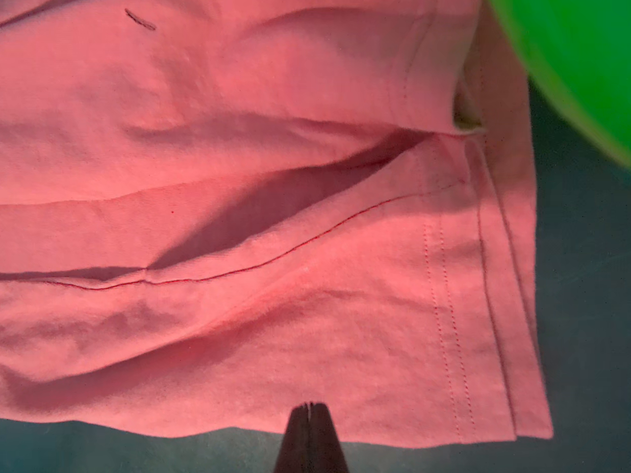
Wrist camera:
Q: In terms of distance to the camera, which is greater: pixel (x=385, y=156) or the shirt seen at (x=182, y=211)?
[a] pixel (x=385, y=156)
[b] the shirt seen at (x=182, y=211)
A: [b] the shirt seen at (x=182, y=211)
Q: Estimate the camera's range to pixel (x=32, y=300).
[a] 0.411 m
[b] 0.202 m
A: [b] 0.202 m
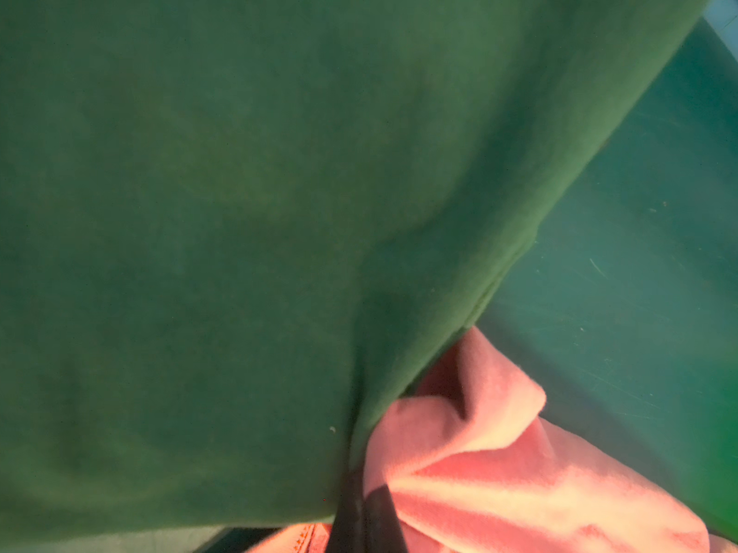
Q: Estimate the camera's range to pixel (x=729, y=59).
[a] 0.408 m
[b] 0.039 m
[c] 0.086 m
[d] 0.187 m
A: [d] 0.187 m
